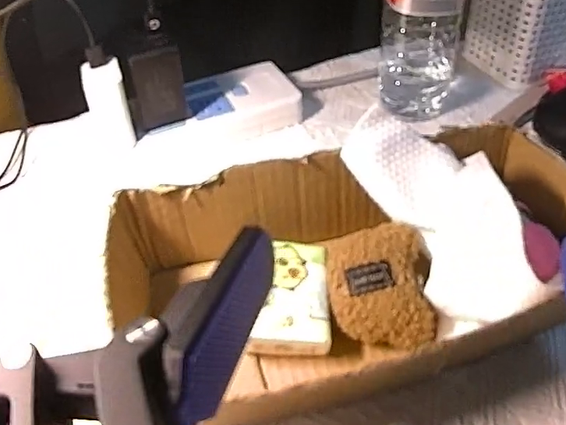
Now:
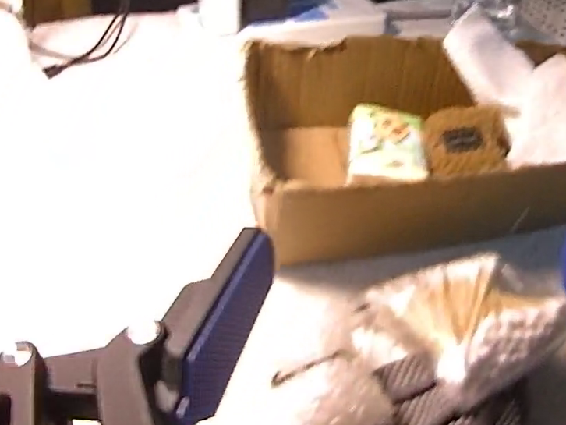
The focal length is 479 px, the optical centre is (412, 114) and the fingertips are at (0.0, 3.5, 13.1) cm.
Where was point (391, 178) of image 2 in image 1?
[286, 342]
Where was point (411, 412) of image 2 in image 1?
out of view
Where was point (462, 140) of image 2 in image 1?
[368, 278]
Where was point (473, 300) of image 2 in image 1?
out of view
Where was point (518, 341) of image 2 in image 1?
out of view
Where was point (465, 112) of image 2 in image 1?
[373, 238]
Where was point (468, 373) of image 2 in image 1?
out of view
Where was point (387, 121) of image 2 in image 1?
[281, 260]
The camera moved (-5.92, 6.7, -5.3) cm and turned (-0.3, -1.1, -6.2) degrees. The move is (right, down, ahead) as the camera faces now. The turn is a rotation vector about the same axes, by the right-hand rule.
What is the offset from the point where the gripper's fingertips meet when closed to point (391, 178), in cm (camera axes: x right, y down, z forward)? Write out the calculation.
Match in image 1: (286, 342)
Lens distortion: too large to triangulate
Estimated depth ≈ 26.7 cm
Right of the camera = (x − centre x) × depth ÷ focal length = (391 − 412) × 26.7 ÷ 479 = -1.2 cm
Down from the camera = (y − centre y) × depth ÷ focal length = (178 − 114) × 26.7 ÷ 479 = 3.6 cm
From the fingertips = (right, down, depth) − fingertips = (-1.2, 3.6, 26.7) − (0.0, 3.5, 13.1) = (-1.2, 0.1, 13.6) cm
Would the fingertips close on that exact spot? no
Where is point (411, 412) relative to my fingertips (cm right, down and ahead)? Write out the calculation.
Match in image 1: out of view, so can't triangulate
Estimated depth ≈ 17.1 cm
Right of the camera ≈ -0.1 cm
Down from the camera ≈ 12.4 cm
From the fingertips = (right, down, depth) − fingertips = (-0.1, 12.4, 17.1) − (0.0, 3.5, 13.1) = (-0.1, 8.9, 4.0) cm
Would the fingertips close on that exact spot? no
